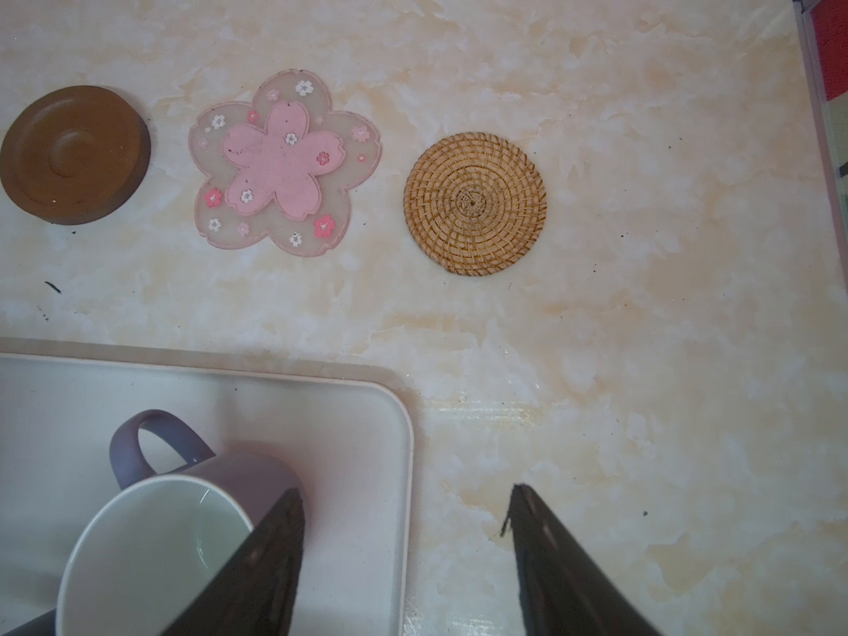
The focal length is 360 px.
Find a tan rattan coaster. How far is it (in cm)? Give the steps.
Pixel: (473, 188)
Edge pixels: (418, 160), (531, 245)
Size in pixels = sqrt((531 - 418)^2 + (245 - 160)^2) = 141 px
Actual size: about 10.7 cm
Depth = focal length * actual size / size in pixels = 360 * 10.7 / 141 = 27.3 cm
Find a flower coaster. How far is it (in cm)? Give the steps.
Pixel: (282, 153)
Edge pixels: (190, 152), (374, 169)
Size in pixels = sqrt((374 - 190)^2 + (169 - 152)^2) = 185 px
Actual size: about 14.9 cm
Depth = focal length * actual size / size in pixels = 360 * 14.9 / 185 = 29.0 cm
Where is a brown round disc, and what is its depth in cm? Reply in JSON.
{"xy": [74, 157], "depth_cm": 28.0}
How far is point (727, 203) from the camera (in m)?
0.277
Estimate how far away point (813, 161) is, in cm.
28.4
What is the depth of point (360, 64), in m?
0.304
